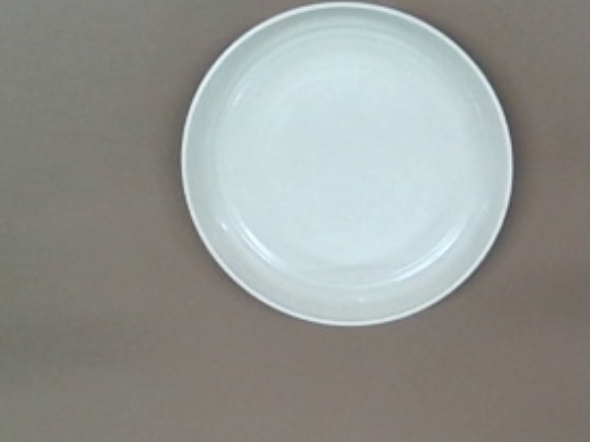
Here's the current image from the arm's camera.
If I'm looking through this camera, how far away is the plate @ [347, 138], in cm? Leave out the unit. 50.2
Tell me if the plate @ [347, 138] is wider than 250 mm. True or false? false
